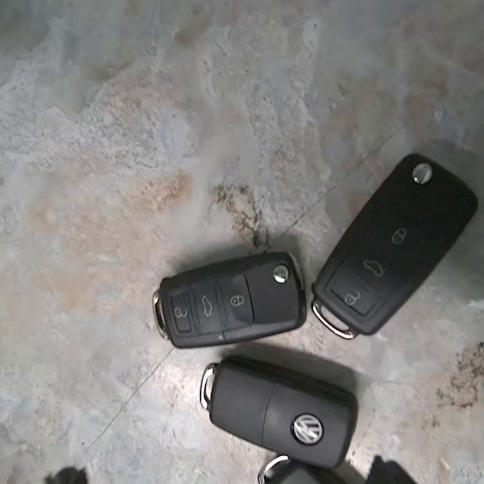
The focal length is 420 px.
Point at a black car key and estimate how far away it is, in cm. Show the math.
Pixel: (422, 206)
Endpoints: (352, 221), (425, 278)
Apparent size = sqrt((425 - 352)^2 + (278 - 221)^2) = 93 px
True size ≈ 3.4 cm
Depth = focal length * true size / apparent size = 420 * 3.4 / 93 = 15.4 cm
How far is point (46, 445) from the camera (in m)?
0.226
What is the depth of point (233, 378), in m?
0.181
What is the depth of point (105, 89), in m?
0.199
